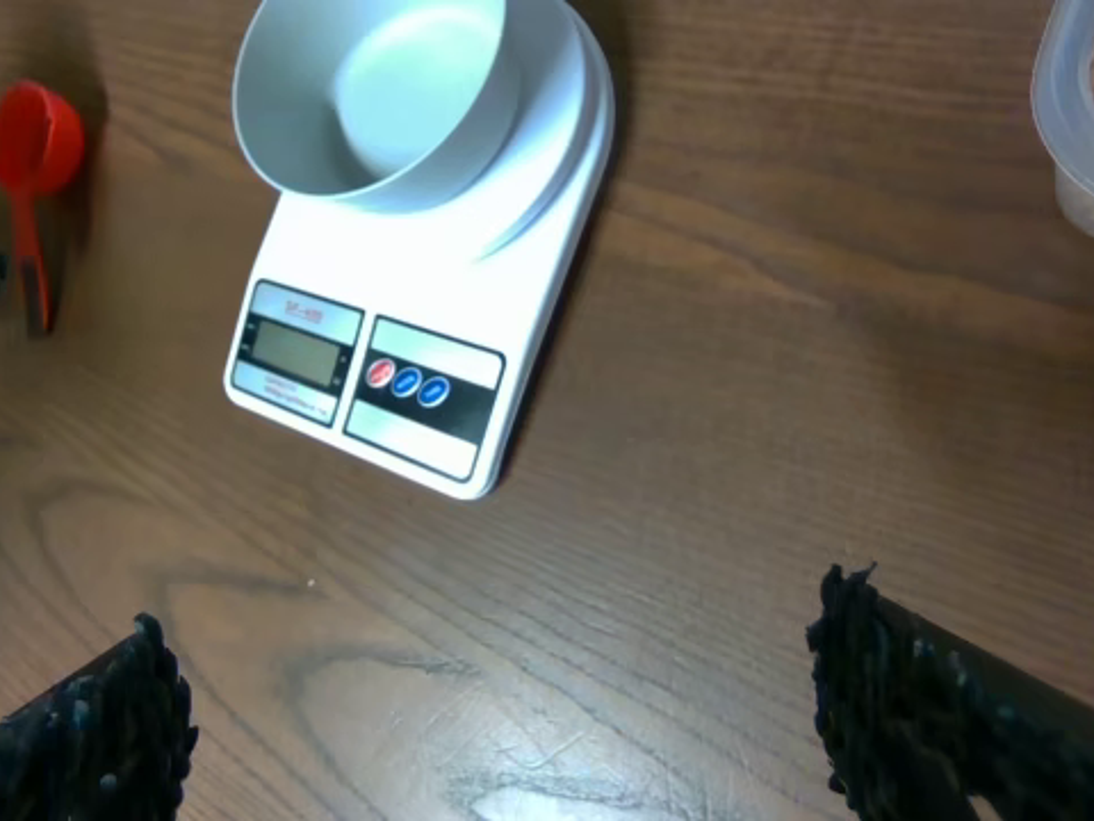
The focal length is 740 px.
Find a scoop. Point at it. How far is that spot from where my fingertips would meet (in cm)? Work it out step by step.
Where the fingertips would meet: at (472, 678), depth ≈ 9.5 cm
Scoop: at (33, 137), depth ≈ 45.3 cm
Ahead = object depth - fingertip depth = 45.3 - 9.5 = 35.8 cm
Right of the fingertips ≈ -27.2 cm
Down from the fingertips ≈ -20.1 cm
Total distance = sqrt(ahead^2 + right^2 + down^2) = sqrt(35.8^2 + (-27.2)^2 + (-20.1)^2) = 49.2 cm
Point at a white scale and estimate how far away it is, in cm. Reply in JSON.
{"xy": [402, 299], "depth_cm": 32.0}
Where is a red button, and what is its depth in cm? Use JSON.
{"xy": [381, 372], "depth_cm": 32.3}
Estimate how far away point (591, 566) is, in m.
0.29
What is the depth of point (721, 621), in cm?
26.7
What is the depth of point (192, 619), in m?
0.37
